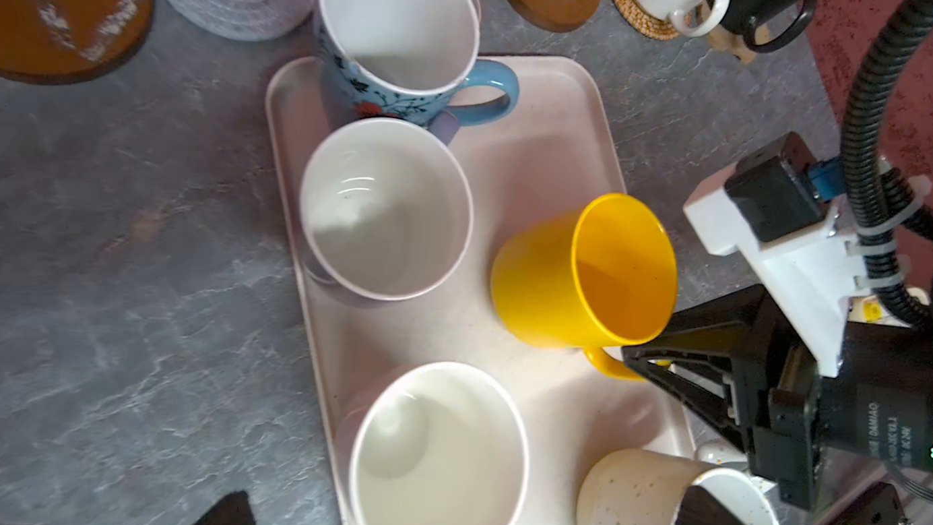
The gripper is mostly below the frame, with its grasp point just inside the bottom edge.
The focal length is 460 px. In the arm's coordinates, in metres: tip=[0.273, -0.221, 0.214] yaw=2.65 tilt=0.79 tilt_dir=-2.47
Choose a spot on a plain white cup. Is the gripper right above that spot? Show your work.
Plain white cup: at (434, 456)
Spot straight below the gripper: (340, 423)
Offset right in the picture ≈ 0.056 m
Offset up in the picture ≈ -0.019 m
Picture right, in the arm's axes = (cos(yaw), sin(yaw)) = (cos(2.65), sin(2.65)) = (-0.882, 0.472)
Picture up, in the arm's axes = (-sin(yaw), cos(yaw)) = (-0.472, -0.882)
Move = offset right × picture right + offset up × picture up = 0.056 × (-0.882, 0.472) + (-0.019) × (-0.472, -0.882) = (-0.040, 0.043) m
New position = tip + move = (0.273, -0.221) + (-0.040, 0.043) = (0.233, -0.178) m
Distance to move = √((-0.040)² + 0.043²) = 0.059 m
Lined up (within 0.02 m)? 0.059 ≥ 0.02, so no
